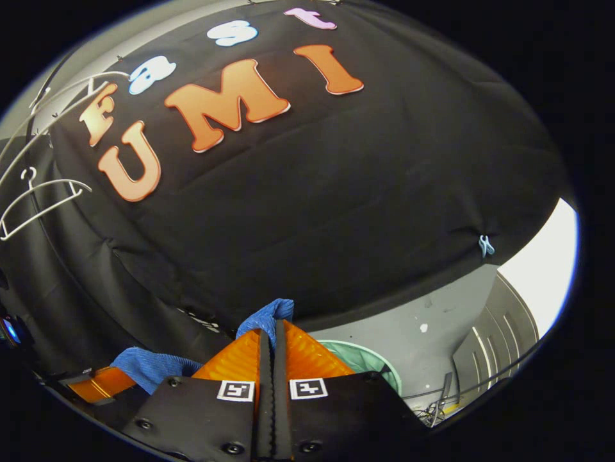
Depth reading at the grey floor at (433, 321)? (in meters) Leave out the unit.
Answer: 0.817
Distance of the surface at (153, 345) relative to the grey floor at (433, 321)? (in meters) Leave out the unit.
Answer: 1.486
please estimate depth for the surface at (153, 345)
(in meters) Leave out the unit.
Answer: 0.705
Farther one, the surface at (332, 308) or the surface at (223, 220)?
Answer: surface at (332, 308)
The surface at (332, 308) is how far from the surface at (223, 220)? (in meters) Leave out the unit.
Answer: 0.734
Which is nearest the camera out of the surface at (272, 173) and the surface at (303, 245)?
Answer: surface at (272, 173)
